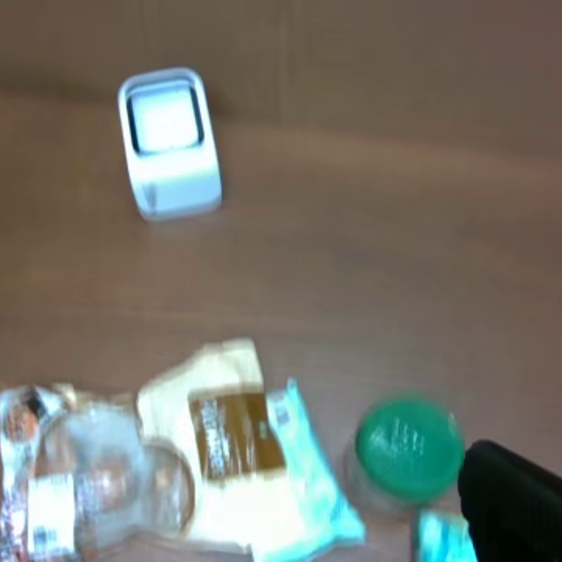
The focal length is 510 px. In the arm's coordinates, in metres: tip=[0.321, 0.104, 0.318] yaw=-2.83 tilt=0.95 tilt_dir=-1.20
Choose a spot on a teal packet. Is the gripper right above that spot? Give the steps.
Teal packet: at (333, 528)
Going straight down, the gripper lands at: (253, 541)
Gap right in the image ≈ 0.057 m
Gap up in the image ≈ 0.009 m
Image right, in the arm's axes = (cos(yaw), sin(yaw)) = (cos(-2.83), sin(-2.83)) = (-0.952, -0.307)
Image up, in the arm's axes = (-sin(yaw), cos(yaw)) = (0.307, -0.952)
Move = gap right * image right + gap up * image up = 0.057 * (-0.952, -0.307) + 0.009 * (0.307, -0.952) = (-0.052, -0.026) m
New position = tip + move = (0.321, 0.104) + (-0.052, -0.026) = (0.269, 0.078) m
Distance to move = sqrt((-0.052)^2 + (-0.026)^2) = 0.058 m
Lined up (within 0.02 m)? 0.058 >= 0.02, so no
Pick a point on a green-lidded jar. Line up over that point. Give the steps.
Green-lidded jar: at (405, 453)
Going straight down, the gripper lands at: (253, 541)
Gap right in the image ≈ 0.099 m
Gap up in the image ≈ 0.048 m
Image right, in the arm's axes = (cos(yaw), sin(yaw)) = (cos(-2.83), sin(-2.83)) = (-0.952, -0.307)
Image up, in the arm's axes = (-sin(yaw), cos(yaw)) = (0.307, -0.952)
Move = gap right * image right + gap up * image up = 0.099 * (-0.952, -0.307) + 0.048 * (0.307, -0.952) = (-0.080, -0.076) m
New position = tip + move = (0.321, 0.104) + (-0.080, -0.076) = (0.241, 0.028) m
Distance to move = sqrt((-0.080)^2 + (-0.076)^2) = 0.110 m
Already lined up (within 0.02 m)? 0.110 >= 0.02, so no
